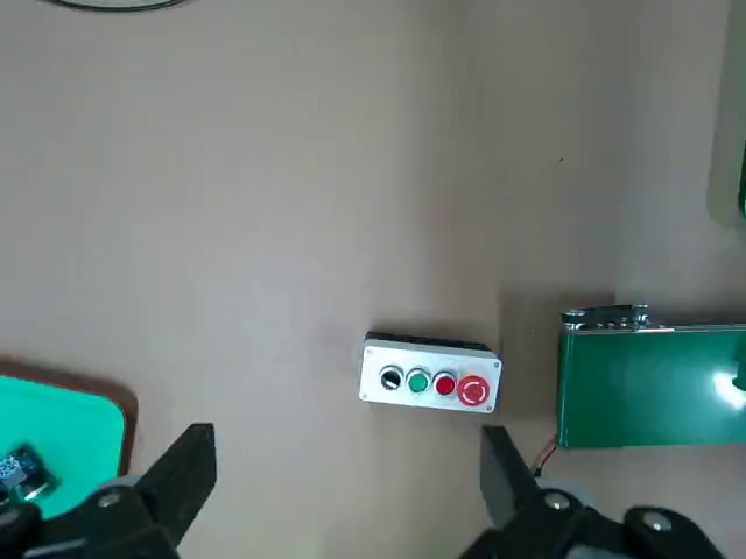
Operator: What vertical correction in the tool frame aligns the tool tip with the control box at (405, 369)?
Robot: 10.2 cm down
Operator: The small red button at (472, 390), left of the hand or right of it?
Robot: right
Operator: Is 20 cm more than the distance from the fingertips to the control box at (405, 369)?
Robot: nope
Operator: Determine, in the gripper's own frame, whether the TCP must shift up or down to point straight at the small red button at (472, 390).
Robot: down
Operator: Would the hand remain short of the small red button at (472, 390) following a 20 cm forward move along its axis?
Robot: yep
